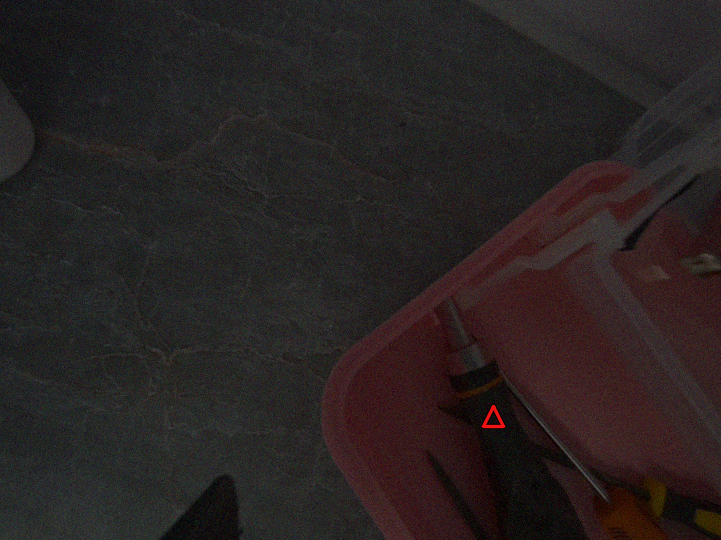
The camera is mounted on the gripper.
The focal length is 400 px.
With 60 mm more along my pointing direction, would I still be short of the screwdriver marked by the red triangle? yes
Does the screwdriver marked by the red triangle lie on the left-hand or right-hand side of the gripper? right
